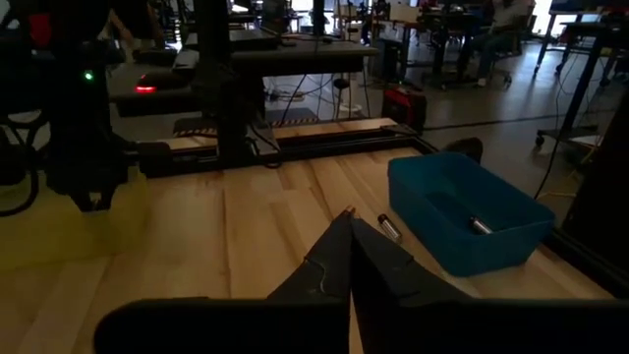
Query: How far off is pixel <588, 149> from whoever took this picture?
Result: 97.1 inches
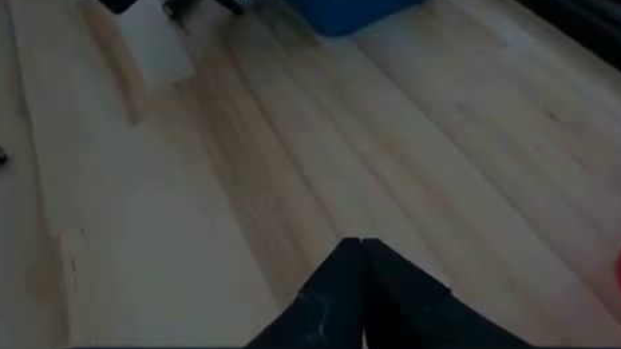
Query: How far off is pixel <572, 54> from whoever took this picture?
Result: 12.0 inches
